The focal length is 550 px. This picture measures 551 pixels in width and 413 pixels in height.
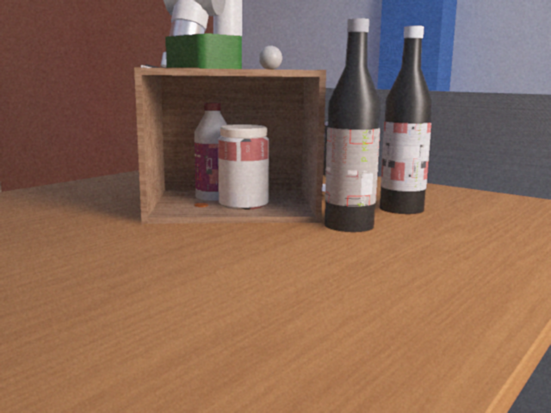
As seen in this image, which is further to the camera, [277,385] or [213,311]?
[213,311]

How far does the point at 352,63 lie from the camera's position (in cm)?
77.9

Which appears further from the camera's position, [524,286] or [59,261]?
[59,261]

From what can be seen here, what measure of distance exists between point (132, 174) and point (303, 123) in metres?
0.450

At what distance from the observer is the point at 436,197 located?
1053 mm

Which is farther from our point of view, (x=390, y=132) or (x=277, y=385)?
(x=390, y=132)

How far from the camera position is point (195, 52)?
81.0 centimetres

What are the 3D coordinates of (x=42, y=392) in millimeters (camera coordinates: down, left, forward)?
(134, 168, 399)

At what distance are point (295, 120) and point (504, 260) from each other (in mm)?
471

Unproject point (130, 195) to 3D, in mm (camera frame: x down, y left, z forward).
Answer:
(-20, 271, 1036)

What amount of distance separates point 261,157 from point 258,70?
0.144 meters

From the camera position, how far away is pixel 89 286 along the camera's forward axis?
1.956ft

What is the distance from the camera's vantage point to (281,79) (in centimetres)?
100.6

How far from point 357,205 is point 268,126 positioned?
0.296 m

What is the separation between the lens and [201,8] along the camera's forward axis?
1.082 metres

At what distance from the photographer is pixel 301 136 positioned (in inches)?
40.66

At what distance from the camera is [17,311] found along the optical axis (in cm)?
53.4
